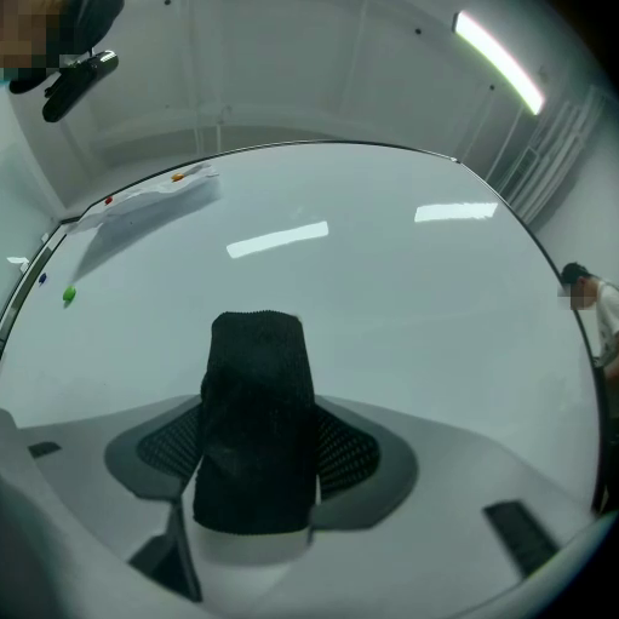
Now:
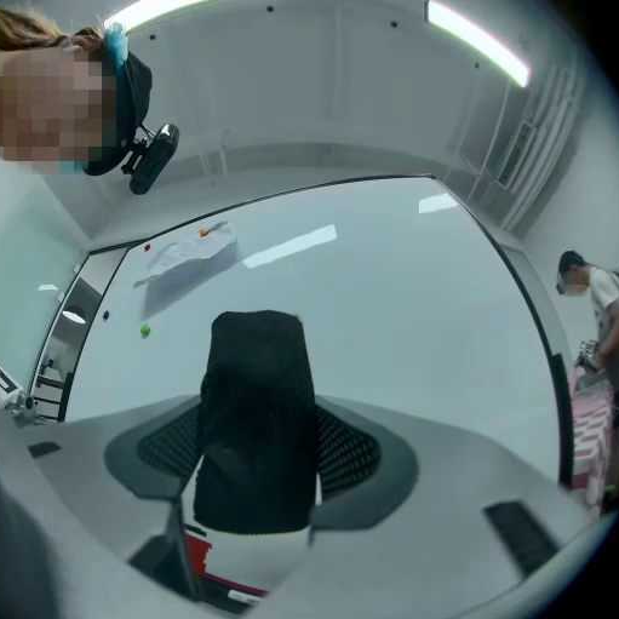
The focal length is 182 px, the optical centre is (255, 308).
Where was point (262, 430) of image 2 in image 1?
on the gripper
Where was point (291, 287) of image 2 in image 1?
[298, 229]
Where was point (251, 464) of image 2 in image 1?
on the gripper
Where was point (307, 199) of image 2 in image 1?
[316, 149]
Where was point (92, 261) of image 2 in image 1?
[62, 229]
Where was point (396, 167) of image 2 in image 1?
hidden
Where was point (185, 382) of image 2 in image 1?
[95, 380]
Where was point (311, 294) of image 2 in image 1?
[335, 241]
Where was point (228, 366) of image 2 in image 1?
on the gripper
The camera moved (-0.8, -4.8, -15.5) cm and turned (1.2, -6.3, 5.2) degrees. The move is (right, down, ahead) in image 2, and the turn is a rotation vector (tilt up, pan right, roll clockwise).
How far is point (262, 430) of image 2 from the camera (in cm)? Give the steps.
Same point in image 1: it moves with the camera, so can't triangulate
Estimated depth: about 8.4 cm
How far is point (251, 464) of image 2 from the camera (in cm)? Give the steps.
Same point in image 1: it moves with the camera, so can't triangulate
Estimated depth: about 7.3 cm
